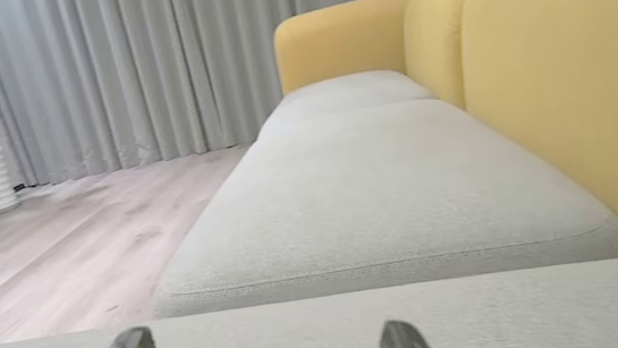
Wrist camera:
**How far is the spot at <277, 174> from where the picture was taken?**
Approximately 0.97 metres.

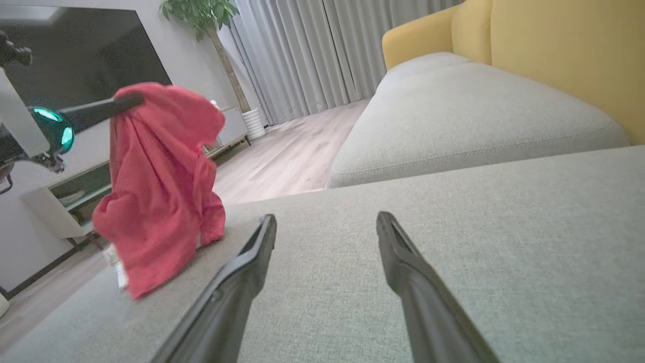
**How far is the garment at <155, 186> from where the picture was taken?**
Approximately 0.30 metres.

